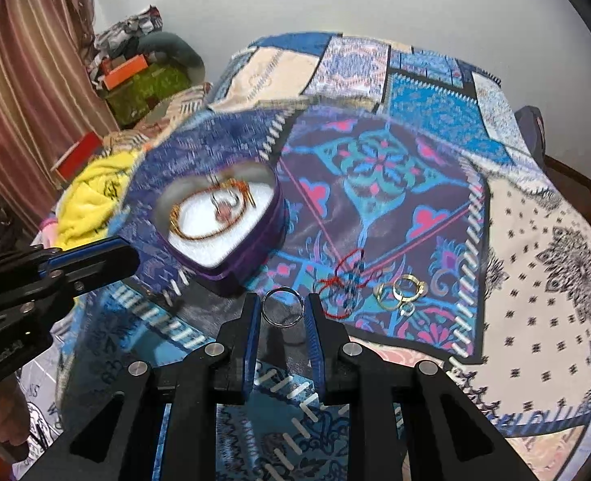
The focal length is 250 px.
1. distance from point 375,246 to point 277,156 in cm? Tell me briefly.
roughly 12.4 centimetres
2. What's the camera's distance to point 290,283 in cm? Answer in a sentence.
I'd estimate 16.6 centimetres.
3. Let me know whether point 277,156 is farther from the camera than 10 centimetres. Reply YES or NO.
YES.
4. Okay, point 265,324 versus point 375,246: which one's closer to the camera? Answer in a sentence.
Point 265,324 is closer.
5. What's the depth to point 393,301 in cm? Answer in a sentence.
The depth is 15.5 centimetres.
